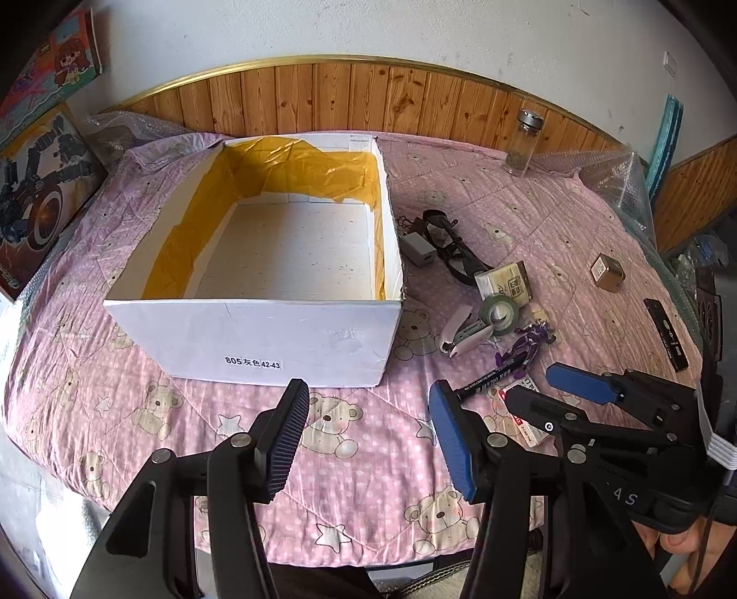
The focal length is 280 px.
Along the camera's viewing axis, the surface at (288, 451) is 85 mm out.
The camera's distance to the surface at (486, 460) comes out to 70 mm.
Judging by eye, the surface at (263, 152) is 349 mm from the camera.
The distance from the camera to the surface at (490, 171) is 609 mm.
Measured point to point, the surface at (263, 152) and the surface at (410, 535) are 487 mm apart.
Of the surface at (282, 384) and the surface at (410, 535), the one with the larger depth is the surface at (282, 384).
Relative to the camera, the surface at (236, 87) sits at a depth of 485 mm.
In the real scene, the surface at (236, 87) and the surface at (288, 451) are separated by 784 mm, point to point.
